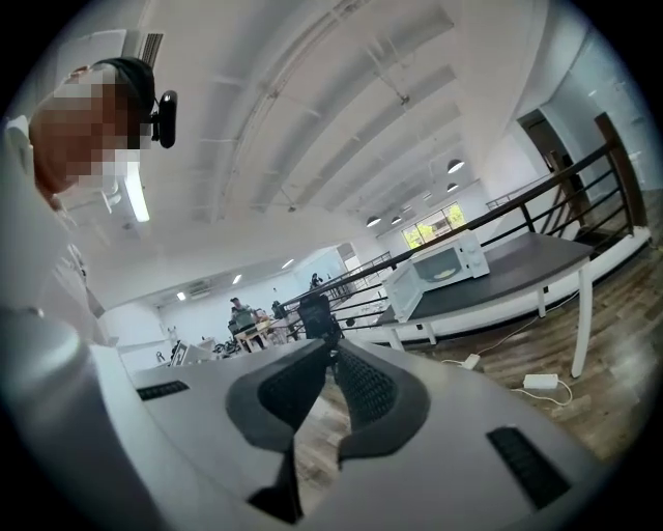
Is point column 198, row 199 at a shallower depth than point column 231, row 267? True or false?
True.
depth of point column 311, row 192
(in metres)
4.63 meters.
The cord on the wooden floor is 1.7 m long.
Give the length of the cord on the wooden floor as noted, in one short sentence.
The cord on the floor is 1.7 m long.
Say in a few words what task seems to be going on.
No clear task; gripper is empty
I need to know if the white microwave at pixel column 448, row 269 is closer than 1.3 meters to the camera. True or false?
True.
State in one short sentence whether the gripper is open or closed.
The gripper looks nearly closed, with only a narrow gap between its jaws.
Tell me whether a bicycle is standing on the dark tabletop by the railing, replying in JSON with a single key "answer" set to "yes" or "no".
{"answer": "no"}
Please determine how far apart point column 311, row 192 and point column 363, row 220 are. (in metres)
3.34 meters.
